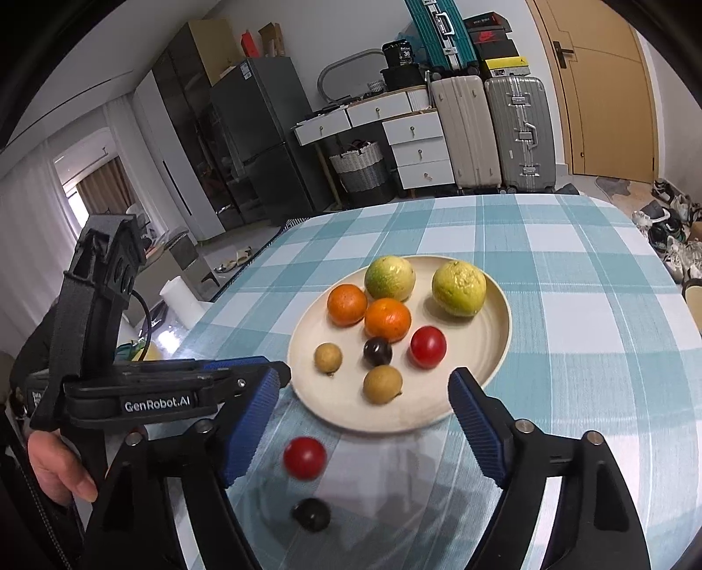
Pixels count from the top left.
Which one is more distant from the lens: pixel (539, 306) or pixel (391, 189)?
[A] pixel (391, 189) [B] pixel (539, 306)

[A]

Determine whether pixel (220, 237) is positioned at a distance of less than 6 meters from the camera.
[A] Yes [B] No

[A]

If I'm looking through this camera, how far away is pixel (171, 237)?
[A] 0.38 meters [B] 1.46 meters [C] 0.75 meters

[B]

